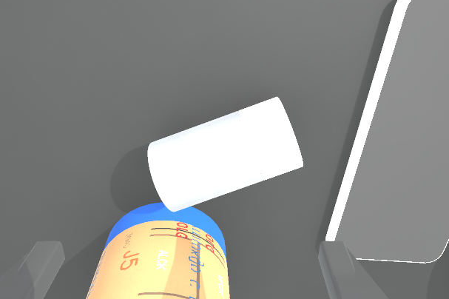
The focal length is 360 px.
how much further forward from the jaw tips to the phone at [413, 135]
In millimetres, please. about 77 millimetres
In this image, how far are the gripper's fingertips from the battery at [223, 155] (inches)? about 1.9 inches
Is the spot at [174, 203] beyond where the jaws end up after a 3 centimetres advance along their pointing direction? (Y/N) Y
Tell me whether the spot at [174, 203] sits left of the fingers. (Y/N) Y
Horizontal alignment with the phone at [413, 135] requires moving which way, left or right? right
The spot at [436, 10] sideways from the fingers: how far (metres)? 0.100 metres right
